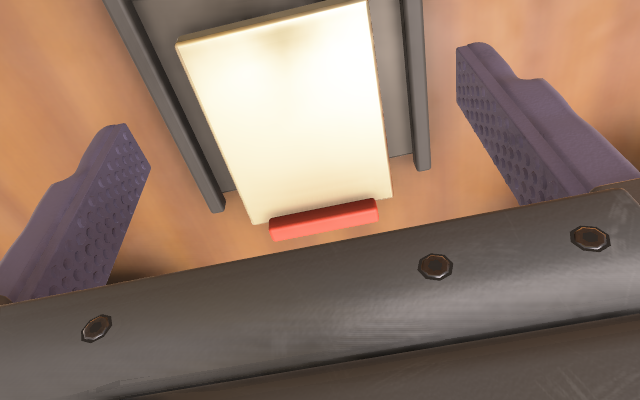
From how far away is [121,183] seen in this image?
0.138 metres

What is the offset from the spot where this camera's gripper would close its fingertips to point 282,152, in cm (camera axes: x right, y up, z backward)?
(-0.8, -0.8, -5.2)

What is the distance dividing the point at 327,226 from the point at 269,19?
0.331 ft

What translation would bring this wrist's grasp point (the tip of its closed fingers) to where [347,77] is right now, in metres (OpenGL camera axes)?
(0.021, 0.020, -0.030)

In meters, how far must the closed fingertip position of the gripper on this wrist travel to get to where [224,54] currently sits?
0.043

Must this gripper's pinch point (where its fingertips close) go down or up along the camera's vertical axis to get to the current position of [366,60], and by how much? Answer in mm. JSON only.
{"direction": "up", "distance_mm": 26}

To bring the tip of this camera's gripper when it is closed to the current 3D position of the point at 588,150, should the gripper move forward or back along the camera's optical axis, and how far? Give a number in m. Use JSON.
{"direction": "back", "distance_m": 0.060}

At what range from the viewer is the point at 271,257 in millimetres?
68

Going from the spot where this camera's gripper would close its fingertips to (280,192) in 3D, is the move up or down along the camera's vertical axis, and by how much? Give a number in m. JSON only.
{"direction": "down", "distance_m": 0.026}

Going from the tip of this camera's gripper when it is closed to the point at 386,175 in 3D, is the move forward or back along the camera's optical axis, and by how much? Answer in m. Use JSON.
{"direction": "forward", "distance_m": 0.064}

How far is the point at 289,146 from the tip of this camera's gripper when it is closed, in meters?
0.050

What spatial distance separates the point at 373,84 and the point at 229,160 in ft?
0.241

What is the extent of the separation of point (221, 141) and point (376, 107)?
0.230 ft

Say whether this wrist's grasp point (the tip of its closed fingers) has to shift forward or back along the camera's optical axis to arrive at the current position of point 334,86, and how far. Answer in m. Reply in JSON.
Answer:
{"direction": "forward", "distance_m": 0.032}

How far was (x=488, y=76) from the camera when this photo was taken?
4.74 inches

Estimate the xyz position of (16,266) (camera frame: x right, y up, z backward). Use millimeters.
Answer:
(-70, -15, -100)

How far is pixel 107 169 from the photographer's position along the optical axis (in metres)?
0.131

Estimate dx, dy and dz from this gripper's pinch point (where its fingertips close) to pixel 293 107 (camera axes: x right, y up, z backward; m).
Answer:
(-0.002, 0.009, -0.037)

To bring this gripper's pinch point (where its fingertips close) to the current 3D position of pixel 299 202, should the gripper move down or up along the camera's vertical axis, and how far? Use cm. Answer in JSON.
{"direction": "down", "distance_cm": 3.1}

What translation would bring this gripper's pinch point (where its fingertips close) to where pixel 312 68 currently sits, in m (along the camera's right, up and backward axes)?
(0.007, 0.023, -0.026)
